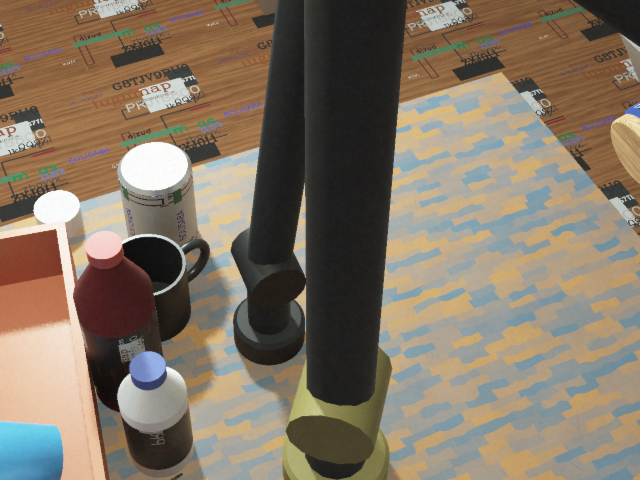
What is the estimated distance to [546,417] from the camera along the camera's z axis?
1.041m

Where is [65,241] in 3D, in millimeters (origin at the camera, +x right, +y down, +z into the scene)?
(-249, 1, 1067)

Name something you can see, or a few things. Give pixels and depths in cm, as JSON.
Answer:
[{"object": "can", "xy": [158, 192], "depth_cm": 106.7}, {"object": "cap", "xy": [59, 210], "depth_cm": 115.5}]

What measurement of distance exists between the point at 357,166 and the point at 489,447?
458 mm

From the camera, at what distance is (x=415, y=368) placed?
107.2cm

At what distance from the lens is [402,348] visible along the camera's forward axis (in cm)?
108.7

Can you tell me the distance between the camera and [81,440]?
1009 millimetres

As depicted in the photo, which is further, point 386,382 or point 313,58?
point 386,382

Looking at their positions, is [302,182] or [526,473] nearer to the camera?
[302,182]

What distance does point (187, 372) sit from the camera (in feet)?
3.486

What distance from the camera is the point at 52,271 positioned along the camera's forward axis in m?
1.124

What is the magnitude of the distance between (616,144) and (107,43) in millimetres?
1464

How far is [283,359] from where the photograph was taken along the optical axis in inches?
41.86

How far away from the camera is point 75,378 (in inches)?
41.39

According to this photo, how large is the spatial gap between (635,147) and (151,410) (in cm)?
53.2

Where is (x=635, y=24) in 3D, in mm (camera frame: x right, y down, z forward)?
(153, -105, 528)

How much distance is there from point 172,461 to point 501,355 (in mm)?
342

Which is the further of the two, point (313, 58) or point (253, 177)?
point (253, 177)
